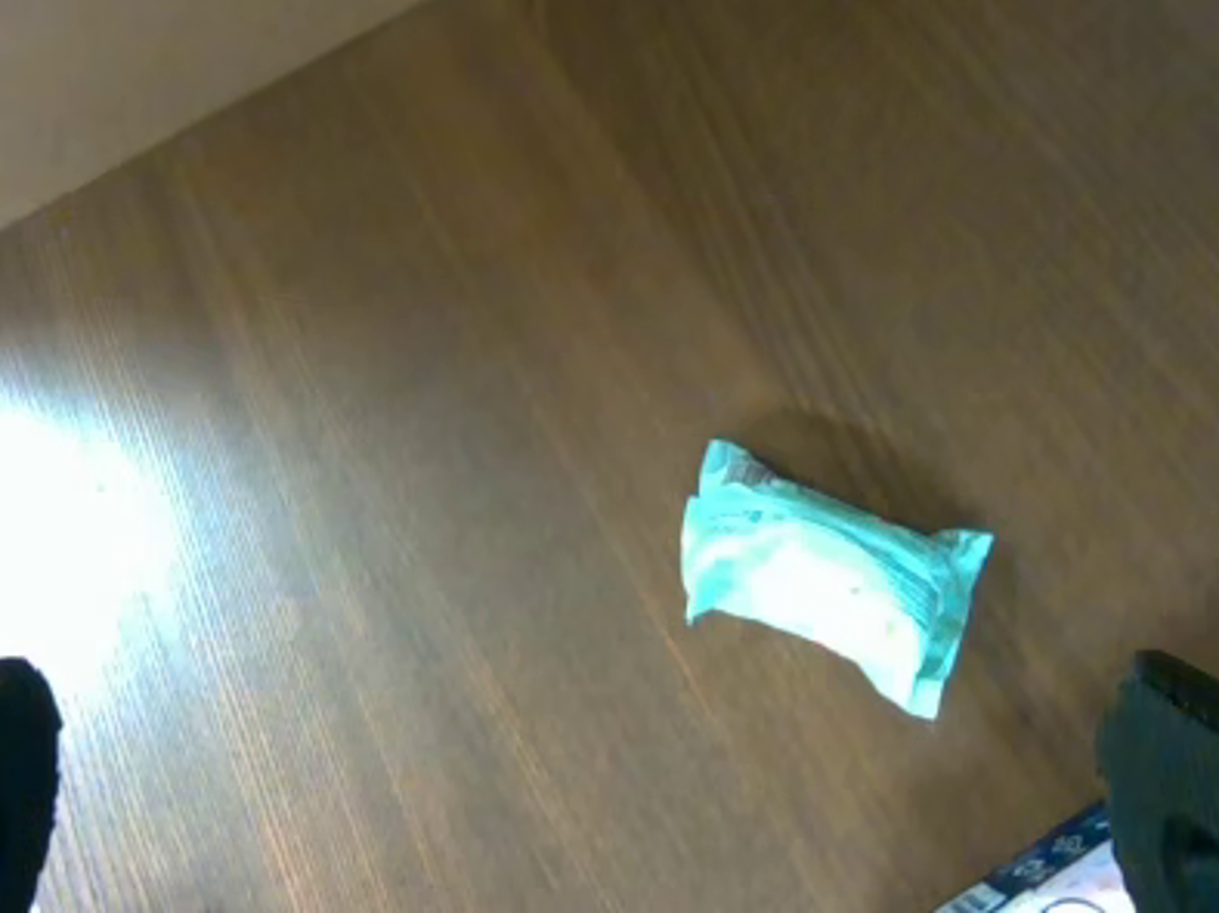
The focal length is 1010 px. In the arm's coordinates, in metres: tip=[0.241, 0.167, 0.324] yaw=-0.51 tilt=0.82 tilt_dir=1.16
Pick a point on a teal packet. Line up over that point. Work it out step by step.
Teal packet: at (805, 567)
Spot straight below the gripper: (694, 731)
Gap right in the image ≈ 0.046 m
Gap up in the image ≈ 0.060 m
Image right, in the arm's axes = (cos(yaw), sin(yaw)) = (cos(-0.51), sin(-0.51)) = (0.873, -0.488)
Image up, in the arm's axes = (-sin(yaw), cos(yaw)) = (0.488, 0.873)
Move = gap right * image right + gap up * image up = 0.046 * (0.873, -0.488) + 0.060 * (0.488, 0.873) = (0.069, 0.030) m
Target = tip + move = (0.241, 0.167) + (0.069, 0.030) = (0.310, 0.197) m
Distance to move = sqrt(0.069^2 + 0.030^2) = 0.075 m
Lined up before the move (within 0.02 m)? 0.075 >= 0.02, so no
